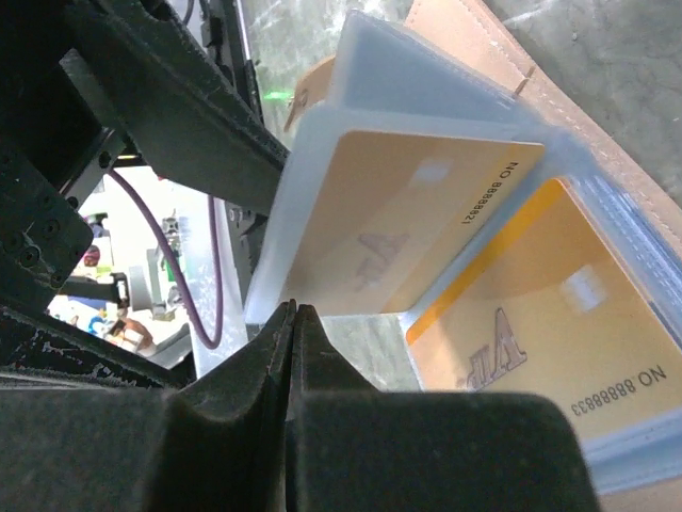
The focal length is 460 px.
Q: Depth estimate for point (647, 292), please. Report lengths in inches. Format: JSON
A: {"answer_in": 3.9}
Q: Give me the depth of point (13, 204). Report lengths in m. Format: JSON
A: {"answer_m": 0.121}
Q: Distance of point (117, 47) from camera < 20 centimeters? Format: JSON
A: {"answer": true}
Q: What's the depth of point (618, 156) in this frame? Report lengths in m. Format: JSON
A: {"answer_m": 0.106}
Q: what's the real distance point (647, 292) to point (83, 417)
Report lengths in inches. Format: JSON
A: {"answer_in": 4.1}
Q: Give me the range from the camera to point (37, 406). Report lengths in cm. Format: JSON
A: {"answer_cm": 3.1}
